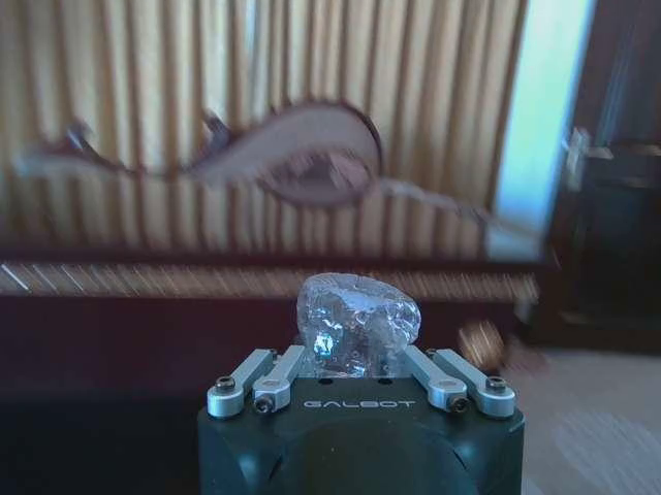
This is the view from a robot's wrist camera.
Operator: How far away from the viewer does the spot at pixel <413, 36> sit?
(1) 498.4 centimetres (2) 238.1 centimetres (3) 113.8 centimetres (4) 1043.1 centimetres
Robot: 2
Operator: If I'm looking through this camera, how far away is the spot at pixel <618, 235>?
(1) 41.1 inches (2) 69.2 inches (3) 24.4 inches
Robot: 2
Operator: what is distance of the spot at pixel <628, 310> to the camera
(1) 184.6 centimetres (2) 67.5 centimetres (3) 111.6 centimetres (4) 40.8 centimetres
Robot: 1
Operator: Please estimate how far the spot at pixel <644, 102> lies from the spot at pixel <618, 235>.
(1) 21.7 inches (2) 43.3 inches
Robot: 1
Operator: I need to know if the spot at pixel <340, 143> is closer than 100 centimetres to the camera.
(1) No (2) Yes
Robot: 1
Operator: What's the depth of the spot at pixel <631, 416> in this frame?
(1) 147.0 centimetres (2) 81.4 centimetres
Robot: 1
